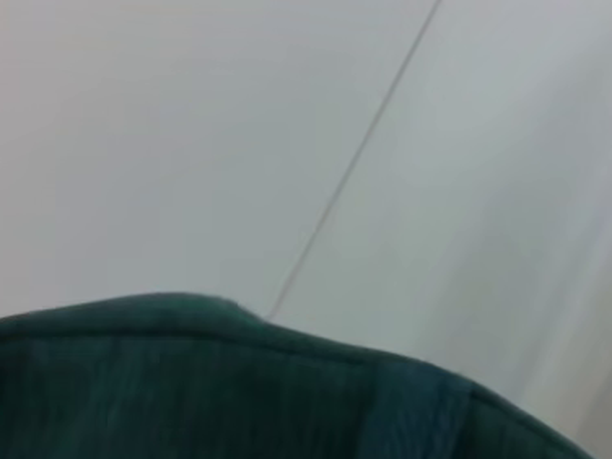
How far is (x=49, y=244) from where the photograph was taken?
1.701 feet

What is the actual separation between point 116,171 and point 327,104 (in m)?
0.184

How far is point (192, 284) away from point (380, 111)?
0.199 meters

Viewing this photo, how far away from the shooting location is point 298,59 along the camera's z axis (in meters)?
0.624

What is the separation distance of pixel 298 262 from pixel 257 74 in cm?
16.8

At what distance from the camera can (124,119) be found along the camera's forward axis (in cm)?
52.6

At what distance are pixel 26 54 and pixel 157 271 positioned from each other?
0.171m

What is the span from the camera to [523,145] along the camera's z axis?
95.8 cm

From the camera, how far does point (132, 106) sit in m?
0.527

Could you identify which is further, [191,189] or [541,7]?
[541,7]

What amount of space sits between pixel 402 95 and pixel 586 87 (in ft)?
1.164

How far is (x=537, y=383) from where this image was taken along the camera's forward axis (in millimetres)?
1320

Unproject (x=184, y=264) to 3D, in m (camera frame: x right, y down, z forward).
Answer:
(-0.074, 0.022, 0.612)

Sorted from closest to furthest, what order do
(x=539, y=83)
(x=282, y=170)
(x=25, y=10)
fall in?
(x=25, y=10), (x=282, y=170), (x=539, y=83)

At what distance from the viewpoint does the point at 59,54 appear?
478mm

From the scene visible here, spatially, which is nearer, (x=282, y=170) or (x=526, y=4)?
(x=282, y=170)

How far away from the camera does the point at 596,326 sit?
143.3cm

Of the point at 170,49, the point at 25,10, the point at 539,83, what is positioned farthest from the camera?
the point at 539,83

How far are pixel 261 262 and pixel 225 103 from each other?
0.135 m

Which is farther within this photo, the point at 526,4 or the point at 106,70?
the point at 526,4

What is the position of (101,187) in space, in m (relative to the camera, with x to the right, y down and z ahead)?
(-0.107, -0.022, 0.533)

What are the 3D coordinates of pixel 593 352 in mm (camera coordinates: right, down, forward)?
(435, 186, 1479)

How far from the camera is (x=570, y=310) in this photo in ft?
4.274
